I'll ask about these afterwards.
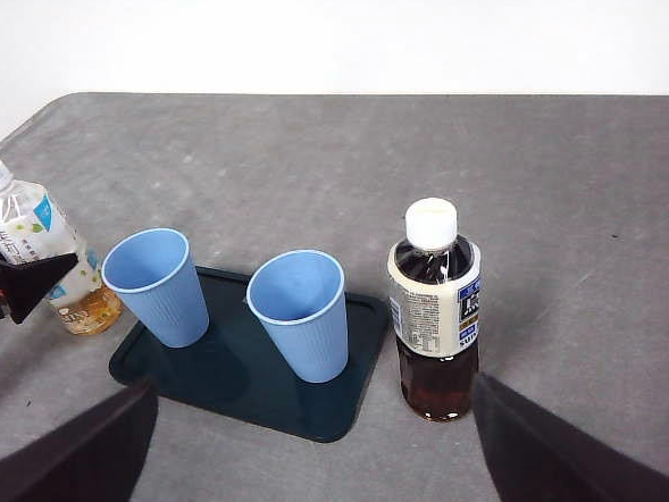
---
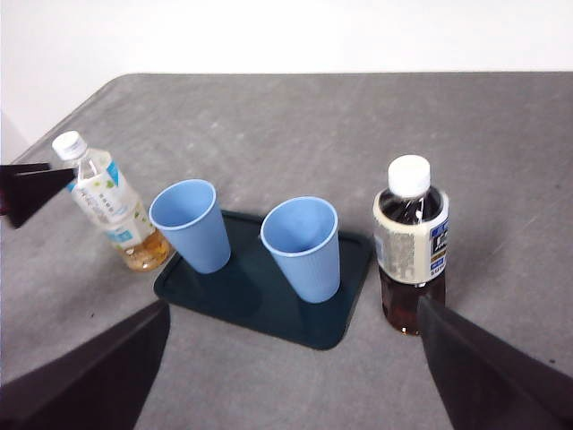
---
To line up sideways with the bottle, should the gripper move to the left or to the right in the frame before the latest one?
Left.
